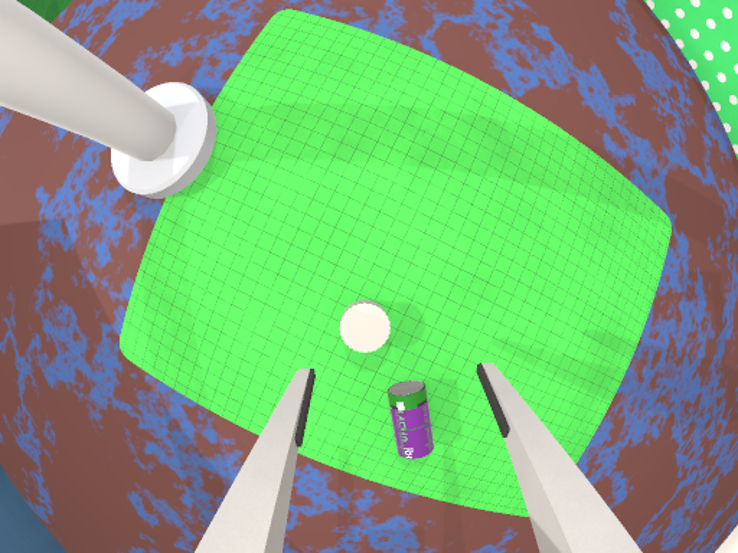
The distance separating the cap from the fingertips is 7.1 cm.
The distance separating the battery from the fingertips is 8.7 cm.
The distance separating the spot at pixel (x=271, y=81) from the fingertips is 21.8 cm.
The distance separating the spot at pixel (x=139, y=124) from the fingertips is 19.8 cm.
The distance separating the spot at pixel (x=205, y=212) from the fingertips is 17.4 cm.
